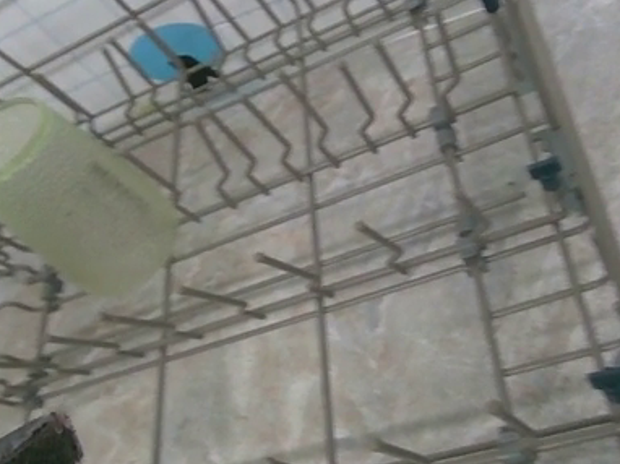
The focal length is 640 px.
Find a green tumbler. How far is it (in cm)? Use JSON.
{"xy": [62, 193], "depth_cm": 33.0}
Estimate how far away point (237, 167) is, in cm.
48.1
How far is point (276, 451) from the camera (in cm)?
35.6
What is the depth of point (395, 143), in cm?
42.1
